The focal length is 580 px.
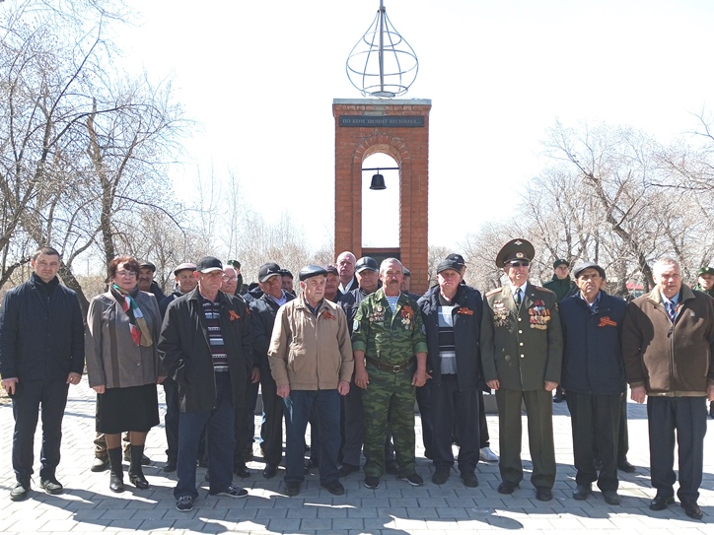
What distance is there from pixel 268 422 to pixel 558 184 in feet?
84.3

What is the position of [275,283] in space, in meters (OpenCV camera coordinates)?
(-0.85, 0.16, 6.07)

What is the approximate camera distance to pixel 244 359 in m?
4.98

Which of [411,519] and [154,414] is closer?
[411,519]

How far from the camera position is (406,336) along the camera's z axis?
5.21m

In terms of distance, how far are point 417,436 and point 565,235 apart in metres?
23.6

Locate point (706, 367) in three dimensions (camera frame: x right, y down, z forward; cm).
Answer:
(271, 78, 443)

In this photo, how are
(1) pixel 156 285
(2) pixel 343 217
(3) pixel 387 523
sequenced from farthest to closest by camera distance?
(2) pixel 343 217 → (1) pixel 156 285 → (3) pixel 387 523

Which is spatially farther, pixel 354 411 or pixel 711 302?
pixel 354 411

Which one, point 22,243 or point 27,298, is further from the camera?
point 22,243

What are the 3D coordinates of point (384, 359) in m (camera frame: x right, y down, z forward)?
(0.24, 0.82, 5.18)

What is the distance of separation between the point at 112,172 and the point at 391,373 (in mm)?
7158

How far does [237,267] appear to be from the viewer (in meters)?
7.74

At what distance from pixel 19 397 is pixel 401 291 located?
347 cm

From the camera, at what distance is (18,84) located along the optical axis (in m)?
8.07

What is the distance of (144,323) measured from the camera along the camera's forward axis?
201 inches

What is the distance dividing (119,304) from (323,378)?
1917mm

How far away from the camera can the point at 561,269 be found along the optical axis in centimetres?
856

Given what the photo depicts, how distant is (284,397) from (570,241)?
25046mm

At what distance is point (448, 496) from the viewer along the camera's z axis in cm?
484

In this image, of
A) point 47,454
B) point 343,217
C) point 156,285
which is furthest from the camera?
point 343,217

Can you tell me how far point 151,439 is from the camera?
22.0 ft

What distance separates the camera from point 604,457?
4753 millimetres
